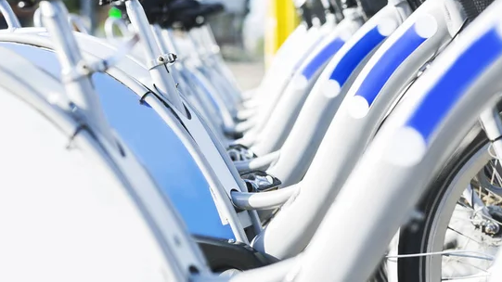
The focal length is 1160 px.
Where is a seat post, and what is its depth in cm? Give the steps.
Position in the image: (72, 64)
Opposite edges: (46, 1), (111, 142)
Apparent size = √((111 − 46)² + (142 − 1)²) = 155 px
Physical size ≈ 27.0 cm
Depth = focal length × physical size ÷ apparent size = 1160 × 27.0 ÷ 155 = 202.1 cm
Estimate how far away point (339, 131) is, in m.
2.37
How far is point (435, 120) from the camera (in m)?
1.92
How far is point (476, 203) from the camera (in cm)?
246.2
